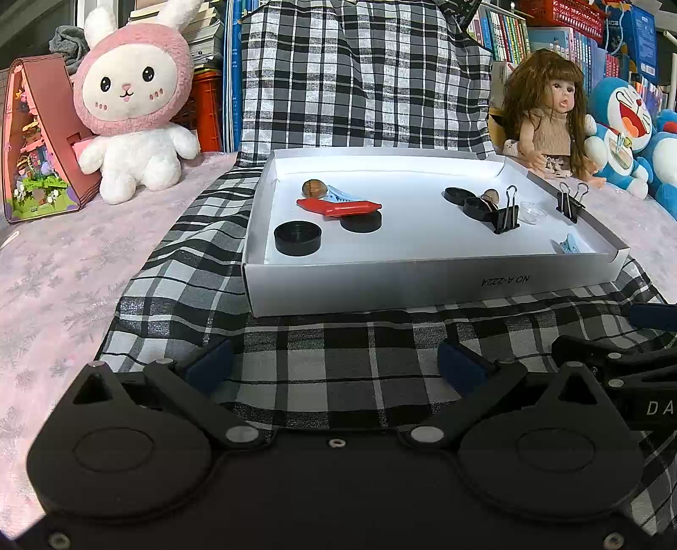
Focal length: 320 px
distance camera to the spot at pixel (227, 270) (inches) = 8.1
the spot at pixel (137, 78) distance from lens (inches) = 10.4
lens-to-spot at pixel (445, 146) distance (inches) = 17.8
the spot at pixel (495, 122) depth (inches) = 18.9
